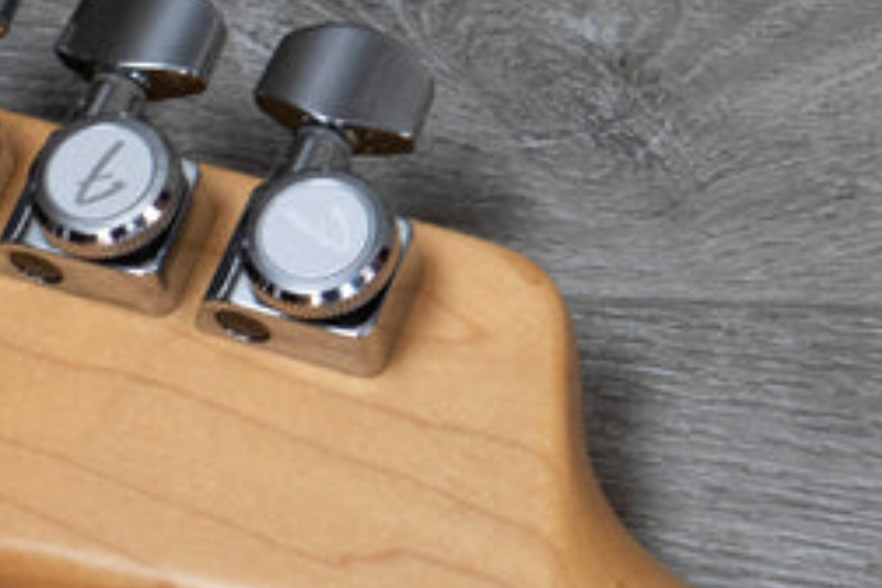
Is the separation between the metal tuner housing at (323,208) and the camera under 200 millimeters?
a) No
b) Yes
a
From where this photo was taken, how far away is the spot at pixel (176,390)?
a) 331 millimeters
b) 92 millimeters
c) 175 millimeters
a
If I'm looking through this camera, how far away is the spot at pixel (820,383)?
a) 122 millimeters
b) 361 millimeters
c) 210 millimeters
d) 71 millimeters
b
